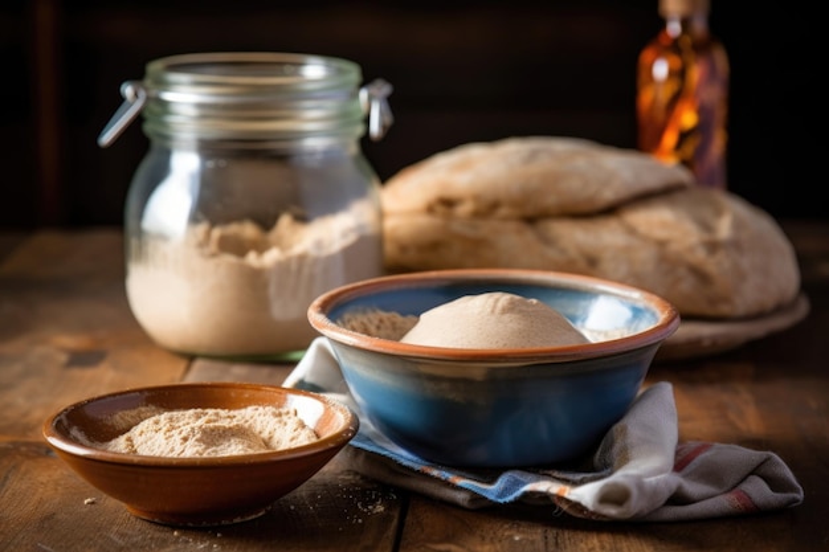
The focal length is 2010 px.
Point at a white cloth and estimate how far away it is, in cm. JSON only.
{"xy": [599, 481], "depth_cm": 88.2}
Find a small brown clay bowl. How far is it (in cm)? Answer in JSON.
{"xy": [199, 473], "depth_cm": 85.0}
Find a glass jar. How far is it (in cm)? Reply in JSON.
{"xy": [248, 196], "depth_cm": 115.4}
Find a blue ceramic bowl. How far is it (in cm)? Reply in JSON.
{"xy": [497, 380], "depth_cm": 89.1}
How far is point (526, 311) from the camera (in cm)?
93.0
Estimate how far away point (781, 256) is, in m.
1.23
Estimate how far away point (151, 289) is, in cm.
115.6
